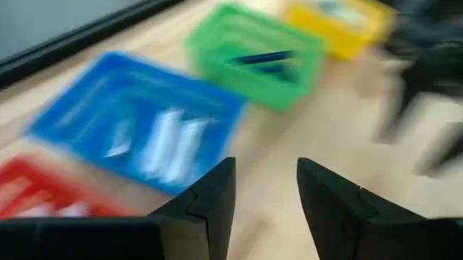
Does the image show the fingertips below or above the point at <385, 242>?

above

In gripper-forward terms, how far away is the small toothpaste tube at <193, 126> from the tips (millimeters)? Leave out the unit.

163

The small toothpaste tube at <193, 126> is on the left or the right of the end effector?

left

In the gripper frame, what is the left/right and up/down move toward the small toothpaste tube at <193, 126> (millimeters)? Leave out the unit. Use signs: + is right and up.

[-69, -37]

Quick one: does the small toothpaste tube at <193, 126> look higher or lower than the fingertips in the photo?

higher

